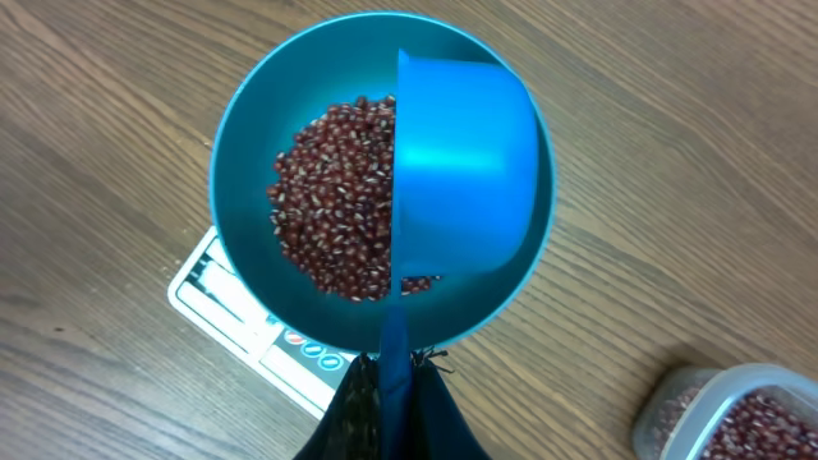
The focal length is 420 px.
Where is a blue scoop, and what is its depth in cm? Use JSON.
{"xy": [467, 146], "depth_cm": 12.7}
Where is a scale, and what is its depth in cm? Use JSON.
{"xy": [297, 363], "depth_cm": 27.9}
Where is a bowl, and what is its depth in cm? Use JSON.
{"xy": [334, 64], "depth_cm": 22.7}
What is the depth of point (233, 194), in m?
0.212
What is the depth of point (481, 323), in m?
0.196
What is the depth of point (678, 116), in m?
0.309
